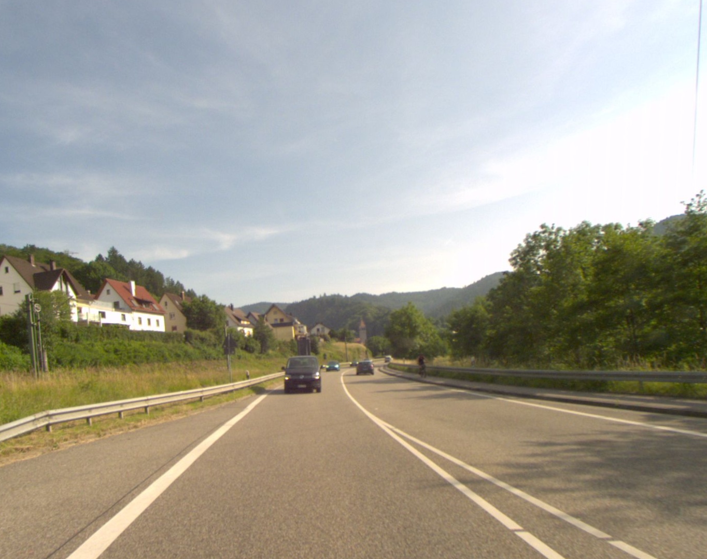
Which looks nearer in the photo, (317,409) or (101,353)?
(317,409)

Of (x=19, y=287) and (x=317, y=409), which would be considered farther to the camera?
(x=19, y=287)

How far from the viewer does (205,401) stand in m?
17.7

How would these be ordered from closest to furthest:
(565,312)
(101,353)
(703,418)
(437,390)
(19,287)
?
(703,418), (437,390), (565,312), (101,353), (19,287)

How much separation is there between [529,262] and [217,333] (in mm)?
52499

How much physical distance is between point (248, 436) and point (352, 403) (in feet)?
27.0

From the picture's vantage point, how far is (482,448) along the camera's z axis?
348 inches

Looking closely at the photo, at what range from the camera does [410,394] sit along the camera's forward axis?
2128 cm

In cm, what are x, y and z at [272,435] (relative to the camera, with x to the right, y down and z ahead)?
(-189, 360, 1035)

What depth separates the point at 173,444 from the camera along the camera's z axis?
30.7 ft

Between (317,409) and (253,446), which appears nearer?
(253,446)

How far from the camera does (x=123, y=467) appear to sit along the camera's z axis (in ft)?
23.4

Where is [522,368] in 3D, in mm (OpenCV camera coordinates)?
(7872, 4372, 23477)

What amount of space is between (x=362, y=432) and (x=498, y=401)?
854 cm

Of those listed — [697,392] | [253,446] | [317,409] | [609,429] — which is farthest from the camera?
[317,409]

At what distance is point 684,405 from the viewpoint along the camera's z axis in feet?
44.4

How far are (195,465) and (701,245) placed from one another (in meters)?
22.0

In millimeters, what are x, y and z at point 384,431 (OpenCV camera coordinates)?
(695, 3599, 10891)

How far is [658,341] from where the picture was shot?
20.6 meters

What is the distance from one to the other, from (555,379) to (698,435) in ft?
30.4

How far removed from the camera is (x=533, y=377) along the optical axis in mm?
20511

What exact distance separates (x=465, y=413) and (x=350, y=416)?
349cm

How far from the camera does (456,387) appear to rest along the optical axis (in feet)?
80.3
